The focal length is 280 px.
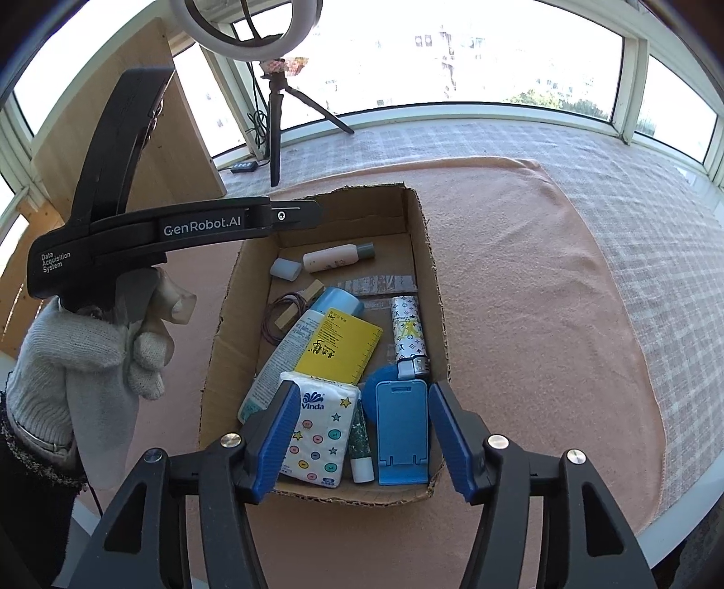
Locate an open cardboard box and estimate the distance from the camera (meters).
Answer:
[426,254], 0.213 meters

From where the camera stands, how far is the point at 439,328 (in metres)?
0.18

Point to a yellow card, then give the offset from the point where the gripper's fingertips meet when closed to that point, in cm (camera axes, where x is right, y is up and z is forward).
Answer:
[342,347], offset (-1.8, 1.1, 9.2)

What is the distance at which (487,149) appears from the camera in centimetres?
36.8

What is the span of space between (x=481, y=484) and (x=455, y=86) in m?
0.63

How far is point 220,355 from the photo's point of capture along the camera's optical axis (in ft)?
0.67

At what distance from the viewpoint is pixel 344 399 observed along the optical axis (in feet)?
0.56

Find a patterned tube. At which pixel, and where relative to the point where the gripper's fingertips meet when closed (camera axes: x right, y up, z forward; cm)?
(407, 331), offset (3.4, 2.4, 8.7)

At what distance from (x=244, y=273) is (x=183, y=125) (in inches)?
13.69

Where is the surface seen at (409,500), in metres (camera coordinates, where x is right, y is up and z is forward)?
(0.025, -0.100, 0.125)

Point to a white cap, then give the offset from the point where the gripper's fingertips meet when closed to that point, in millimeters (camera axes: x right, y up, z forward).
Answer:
(285, 270), offset (-81, 83, 151)

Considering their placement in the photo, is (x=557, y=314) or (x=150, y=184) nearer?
(x=557, y=314)

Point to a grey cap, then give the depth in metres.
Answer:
[366,251], 0.265 metres

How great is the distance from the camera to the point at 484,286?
0.25m

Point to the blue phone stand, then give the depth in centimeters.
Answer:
[403, 431], 18.0 centimeters

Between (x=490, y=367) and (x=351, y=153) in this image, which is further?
(x=351, y=153)

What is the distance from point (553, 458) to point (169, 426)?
0.34 metres

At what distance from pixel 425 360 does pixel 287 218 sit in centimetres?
13.4

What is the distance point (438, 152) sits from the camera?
378mm

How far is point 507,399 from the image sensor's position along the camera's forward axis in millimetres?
198

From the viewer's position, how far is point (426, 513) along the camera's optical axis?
0.555 ft

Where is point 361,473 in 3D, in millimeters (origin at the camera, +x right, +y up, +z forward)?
(-1, -112, 175)

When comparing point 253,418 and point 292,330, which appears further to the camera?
point 292,330
